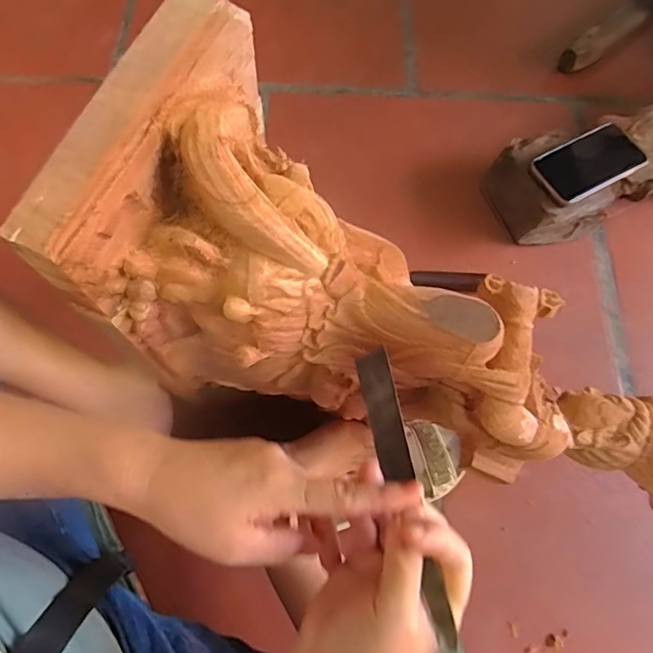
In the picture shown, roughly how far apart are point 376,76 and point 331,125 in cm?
14.8

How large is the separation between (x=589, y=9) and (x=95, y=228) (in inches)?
39.17

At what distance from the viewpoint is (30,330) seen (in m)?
0.470

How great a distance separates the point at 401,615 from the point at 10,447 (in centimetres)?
23.6

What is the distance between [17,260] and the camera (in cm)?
70.0

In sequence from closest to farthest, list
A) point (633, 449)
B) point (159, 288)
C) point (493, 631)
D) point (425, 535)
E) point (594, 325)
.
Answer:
point (425, 535) → point (159, 288) → point (633, 449) → point (493, 631) → point (594, 325)

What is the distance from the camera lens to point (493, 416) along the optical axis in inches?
14.30

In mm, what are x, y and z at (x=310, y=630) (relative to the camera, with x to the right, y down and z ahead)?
(-10, 169, 282)

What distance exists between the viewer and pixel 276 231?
0.308 metres

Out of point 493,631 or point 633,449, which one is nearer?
point 633,449

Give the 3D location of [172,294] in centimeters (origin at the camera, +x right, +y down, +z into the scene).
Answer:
(-10.6, -2.2, 33.4)

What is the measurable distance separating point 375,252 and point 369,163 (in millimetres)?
343

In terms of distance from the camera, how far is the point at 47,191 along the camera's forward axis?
0.858ft

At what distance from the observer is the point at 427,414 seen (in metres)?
0.440

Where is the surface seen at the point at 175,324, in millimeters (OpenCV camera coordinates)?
(-113, -2, 366)

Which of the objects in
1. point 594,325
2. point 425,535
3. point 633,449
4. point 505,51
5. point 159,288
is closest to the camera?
point 425,535

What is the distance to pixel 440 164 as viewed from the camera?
77.9cm

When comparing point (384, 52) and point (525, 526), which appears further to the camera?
point (384, 52)

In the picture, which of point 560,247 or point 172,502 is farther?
point 560,247

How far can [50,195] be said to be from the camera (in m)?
0.261

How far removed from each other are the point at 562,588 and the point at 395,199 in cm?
54.4

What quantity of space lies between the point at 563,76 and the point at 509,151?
0.300 meters

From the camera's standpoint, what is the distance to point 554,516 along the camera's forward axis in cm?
60.0
